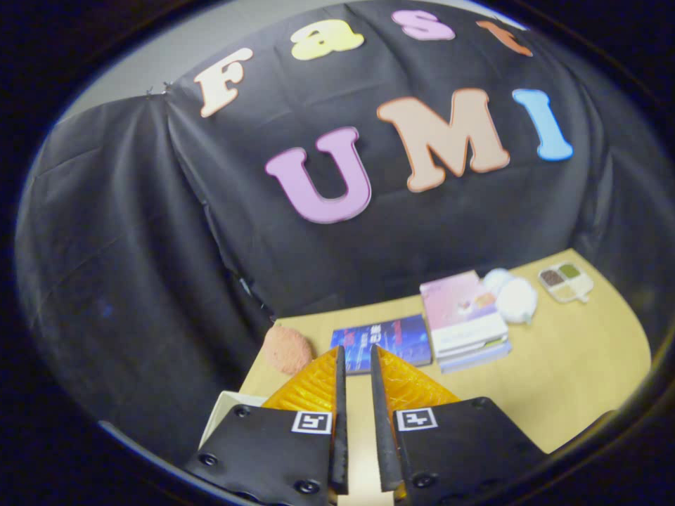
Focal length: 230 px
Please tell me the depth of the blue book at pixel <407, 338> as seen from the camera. About 471 millimetres from the camera.
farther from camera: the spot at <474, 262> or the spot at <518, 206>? Farther: the spot at <474, 262>
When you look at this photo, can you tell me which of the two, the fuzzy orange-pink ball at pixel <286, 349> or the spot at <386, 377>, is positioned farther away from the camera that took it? The farther one is the fuzzy orange-pink ball at pixel <286, 349>.
